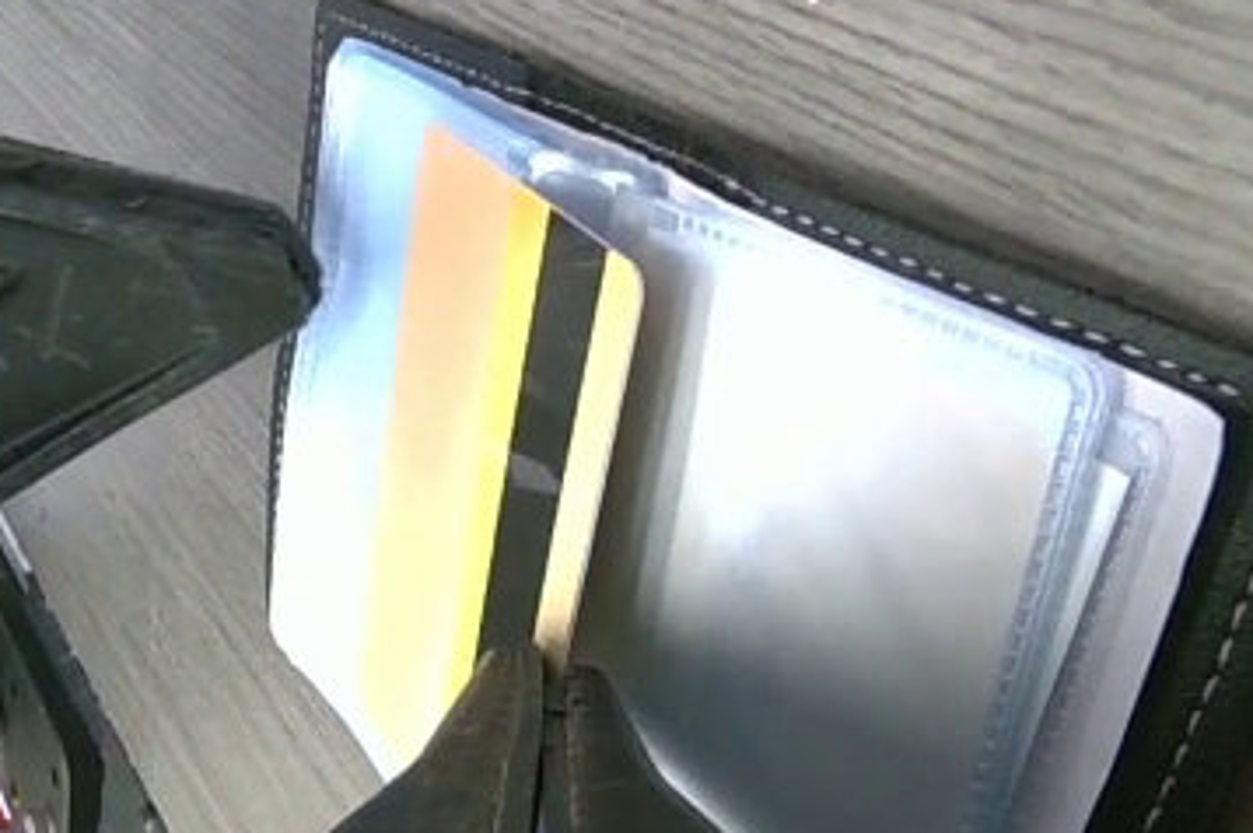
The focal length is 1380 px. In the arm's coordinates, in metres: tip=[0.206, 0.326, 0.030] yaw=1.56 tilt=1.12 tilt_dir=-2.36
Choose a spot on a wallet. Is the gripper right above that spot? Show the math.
Wallet: at (932, 547)
Going straight down, the gripper lands at: (543, 702)
Offset right in the image ~ 0.046 m
Offset up in the image ~ 0.024 m
Image right, in the arm's axes = (cos(yaw), sin(yaw)) = (cos(1.56), sin(1.56)) = (0.011, 1.000)
Image up, in the arm's axes = (-sin(yaw), cos(yaw)) = (-1.000, 0.011)
Move = offset right * image right + offset up * image up = 0.046 * (0.011, 1.000) + 0.024 * (-1.000, 0.011) = (-0.023, 0.046) m
New position = tip + move = (0.206, 0.326) + (-0.023, 0.046) = (0.183, 0.372) m
Length of the move = sqrt((-0.023)**2 + 0.046**2) = 0.051 m
Lined up (within 0.02 m)? 0.051 >= 0.02, so no
